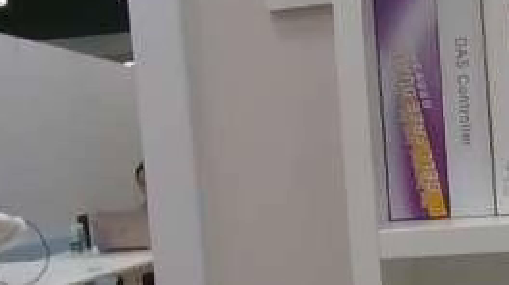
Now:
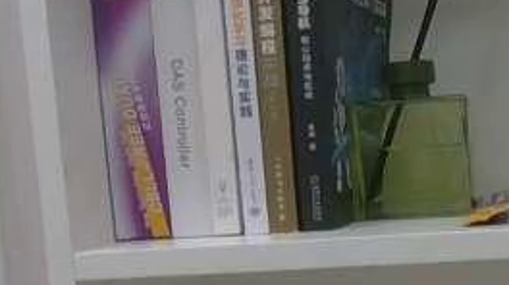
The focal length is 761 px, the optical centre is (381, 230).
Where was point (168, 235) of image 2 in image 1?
[446, 215]
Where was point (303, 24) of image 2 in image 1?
out of view
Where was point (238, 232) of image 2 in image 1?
out of view
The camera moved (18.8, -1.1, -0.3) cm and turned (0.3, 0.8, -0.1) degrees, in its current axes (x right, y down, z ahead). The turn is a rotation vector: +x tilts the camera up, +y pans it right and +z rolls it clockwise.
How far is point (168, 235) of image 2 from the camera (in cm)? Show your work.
In image 1: (446, 215)
Lens distortion: small
Without the rotation = (446, 215) rotated by (-0.3, -0.8, 0.1) degrees = (435, 219)
Parallax in x = 435 − 168 = 267 px
Pixels from centre = 435 − 381 = 54 px
Depth = (focal length × move right − pixels from centre × move ahead) ÷ parallax = (761 × 18.8 − 54 × (-0.3)) ÷ 267 = (14306.8 − (-16.2)) ÷ 267 = 14323 ÷ 267 = 53.6 cm
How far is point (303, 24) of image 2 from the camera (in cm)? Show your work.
In image 1: out of view, so can't triangulate
Estimated depth ≈ 50.3 cm
